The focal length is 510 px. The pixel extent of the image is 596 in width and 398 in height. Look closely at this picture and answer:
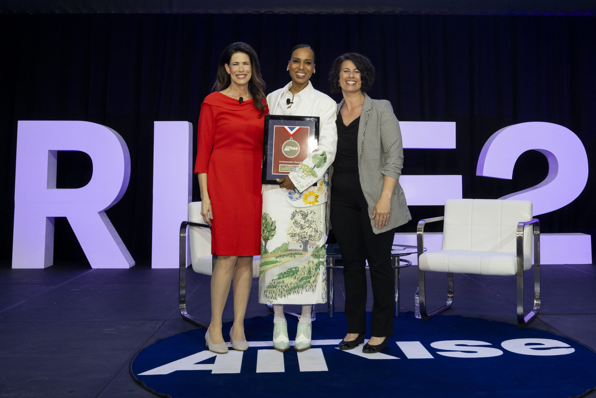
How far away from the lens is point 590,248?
17.7 ft

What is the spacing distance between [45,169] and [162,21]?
2.15 meters

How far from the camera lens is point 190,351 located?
2.48 m

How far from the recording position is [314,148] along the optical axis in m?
2.32

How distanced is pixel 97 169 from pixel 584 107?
5.53 meters

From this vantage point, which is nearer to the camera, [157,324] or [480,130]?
[157,324]

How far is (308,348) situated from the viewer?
248 centimetres

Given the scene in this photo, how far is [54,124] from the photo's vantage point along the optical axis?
203 inches

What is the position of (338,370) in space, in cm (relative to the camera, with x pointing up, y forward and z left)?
(-74, 218, -17)

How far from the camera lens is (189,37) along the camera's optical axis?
5.88 metres

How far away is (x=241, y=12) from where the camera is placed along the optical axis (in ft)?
19.0

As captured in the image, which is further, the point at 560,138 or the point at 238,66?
the point at 560,138

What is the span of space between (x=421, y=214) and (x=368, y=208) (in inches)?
148

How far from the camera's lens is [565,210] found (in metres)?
5.95

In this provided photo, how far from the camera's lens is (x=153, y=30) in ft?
19.2

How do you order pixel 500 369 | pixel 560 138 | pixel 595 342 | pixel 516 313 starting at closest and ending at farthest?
pixel 500 369 → pixel 595 342 → pixel 516 313 → pixel 560 138

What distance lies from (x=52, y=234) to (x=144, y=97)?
1814mm

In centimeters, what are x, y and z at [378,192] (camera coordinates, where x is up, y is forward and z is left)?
(3, 235, -37)

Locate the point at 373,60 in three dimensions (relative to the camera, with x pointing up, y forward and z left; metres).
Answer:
(1.62, 5.92, -0.89)

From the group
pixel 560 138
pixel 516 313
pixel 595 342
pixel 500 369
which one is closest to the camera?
pixel 500 369

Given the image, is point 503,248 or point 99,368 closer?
point 99,368

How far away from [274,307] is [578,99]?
17.2ft

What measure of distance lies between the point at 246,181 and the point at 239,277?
1.60 feet
